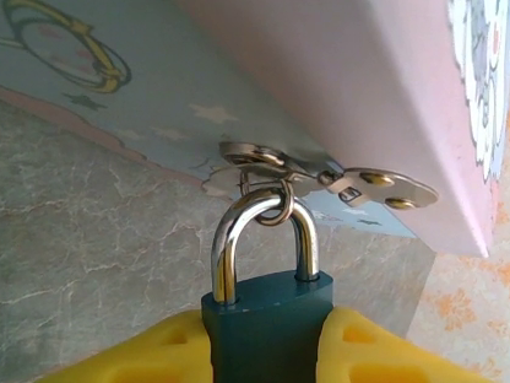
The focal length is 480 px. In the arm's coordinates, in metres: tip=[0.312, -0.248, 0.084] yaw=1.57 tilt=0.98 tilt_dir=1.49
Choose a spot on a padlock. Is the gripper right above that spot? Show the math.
Padlock: pixel (261, 308)
Going straight down, the gripper lands at: (43, 220)
Gap right in the image ≈ -0.005 m, after correcting for the viewing angle (in raw pixels, the point is right of the landing spot)
Gap up in the image ≈ 0.015 m, after correcting for the viewing angle (in raw pixels, the point is below the landing spot)
Image right, in the arm's axes = (cos(yaw), sin(yaw)) = (cos(1.57), sin(1.57)) = (0.001, 1.000)
Image up, in the arm's axes = (-sin(yaw), cos(yaw)) = (-1.000, 0.001)
Move = gap right × image right + gap up × image up = -0.005 × (0.001, 1.000) + 0.015 × (-1.000, 0.001) = (-0.015, -0.005) m
Target = tip + move = (0.312, -0.248) + (-0.015, -0.005) = (0.297, -0.253) m
Length of the move = √((-0.015)² + (-0.005)²) = 0.016 m
Lined up (within 0.02 m)? 0.016 < 0.02, so yes
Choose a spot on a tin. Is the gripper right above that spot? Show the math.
Tin: pixel (276, 0)
Going straight down, the gripper lands at: (43, 220)
Gap right in the image ≈ -0.018 m, after correcting for the viewing angle (in raw pixels, the point is right of the landing spot)
Gap up in the image ≈ 0.068 m
Image right, in the arm's axes = (cos(yaw), sin(yaw)) = (cos(1.57), sin(1.57)) = (0.001, 1.000)
Image up, in the arm's axes = (-sin(yaw), cos(yaw)) = (-1.000, 0.001)
Move = gap right × image right + gap up × image up = -0.018 × (0.001, 1.000) + 0.068 × (-1.000, 0.001) = (-0.068, -0.018) m
Target = tip + move = (0.312, -0.248) + (-0.068, -0.018) = (0.244, -0.266) m
Length of the move = √((-0.068)² + (-0.018)²) = 0.070 m
Lined up (within 0.02 m)? 0.070 ≥ 0.02, so no
